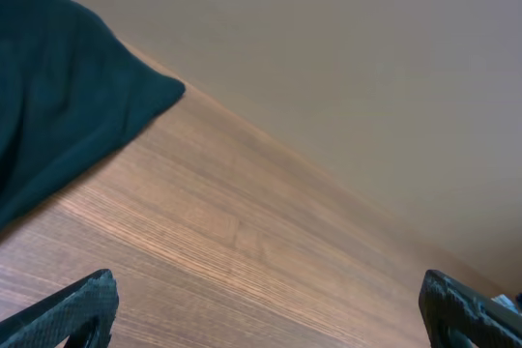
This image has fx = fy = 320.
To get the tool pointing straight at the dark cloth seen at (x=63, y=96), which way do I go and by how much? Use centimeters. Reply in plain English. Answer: Along its own axes, the gripper should go toward the dark cloth seen at (x=63, y=96) by 21.9 cm to the left and 0.2 cm up.
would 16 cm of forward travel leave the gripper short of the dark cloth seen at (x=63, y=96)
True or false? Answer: true
